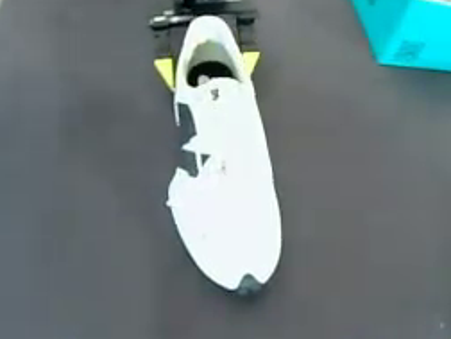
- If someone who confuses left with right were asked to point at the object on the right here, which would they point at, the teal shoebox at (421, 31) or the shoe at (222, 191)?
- the shoe
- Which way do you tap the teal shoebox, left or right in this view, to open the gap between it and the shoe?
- right
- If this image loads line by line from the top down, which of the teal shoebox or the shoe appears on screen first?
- the teal shoebox
